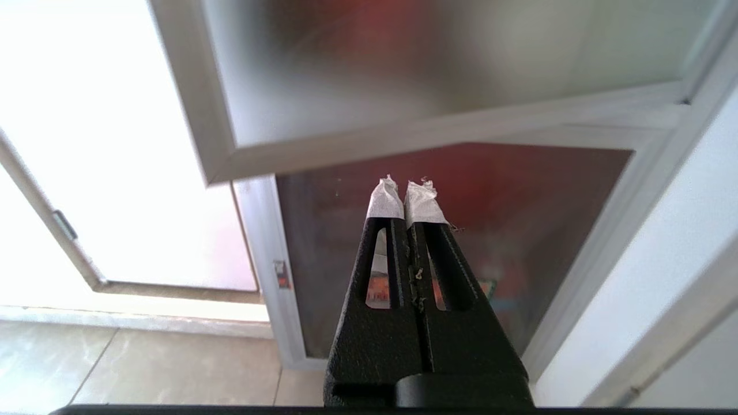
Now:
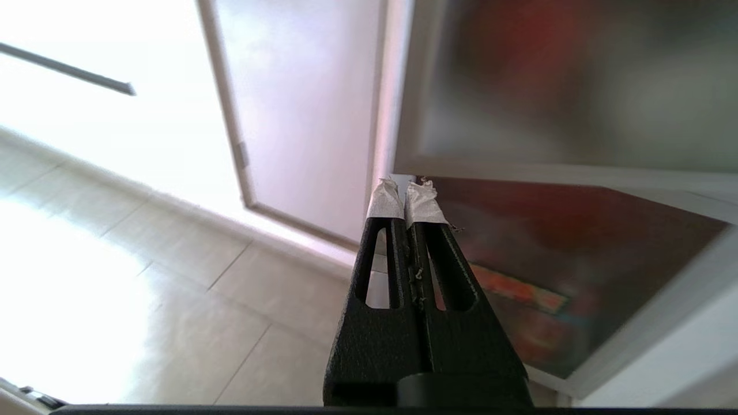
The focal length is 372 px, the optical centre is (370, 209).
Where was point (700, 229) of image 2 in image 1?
[607, 167]
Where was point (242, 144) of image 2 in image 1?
[58, 213]
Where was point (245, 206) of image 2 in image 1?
[96, 287]
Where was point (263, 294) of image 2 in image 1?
[145, 393]
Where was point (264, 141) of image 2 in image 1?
[88, 200]
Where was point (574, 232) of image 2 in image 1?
[479, 207]
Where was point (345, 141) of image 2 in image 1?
[193, 173]
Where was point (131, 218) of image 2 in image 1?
out of view
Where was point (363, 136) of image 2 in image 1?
hidden
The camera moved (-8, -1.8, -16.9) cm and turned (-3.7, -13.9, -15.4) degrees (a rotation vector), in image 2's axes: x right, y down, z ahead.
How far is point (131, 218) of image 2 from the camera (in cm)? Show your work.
Match in image 1: out of view, so can't triangulate
Depth by eye ≈ 163.8 cm
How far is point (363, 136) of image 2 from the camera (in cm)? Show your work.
Match in image 1: hidden, so can't triangulate
Depth by eye ≈ 104.5 cm
